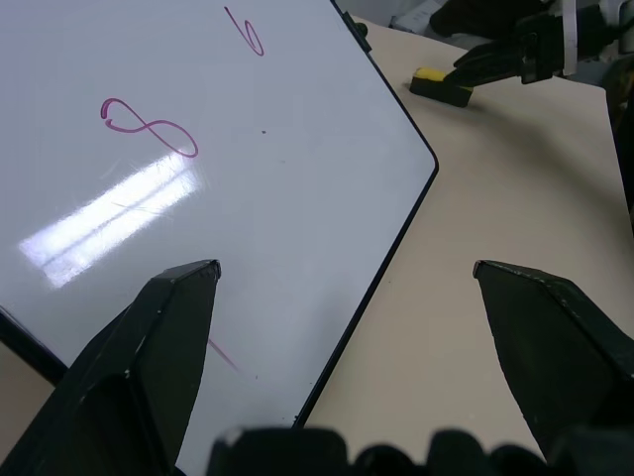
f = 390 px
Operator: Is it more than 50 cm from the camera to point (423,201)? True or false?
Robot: false
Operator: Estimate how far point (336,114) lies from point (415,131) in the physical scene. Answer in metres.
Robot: 0.093 m
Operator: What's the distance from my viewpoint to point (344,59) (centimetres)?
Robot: 26.6 cm
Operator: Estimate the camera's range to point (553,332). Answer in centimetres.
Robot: 7.2 cm
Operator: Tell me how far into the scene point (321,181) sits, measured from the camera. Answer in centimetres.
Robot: 21.4 cm
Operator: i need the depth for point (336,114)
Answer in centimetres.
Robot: 24.1 cm
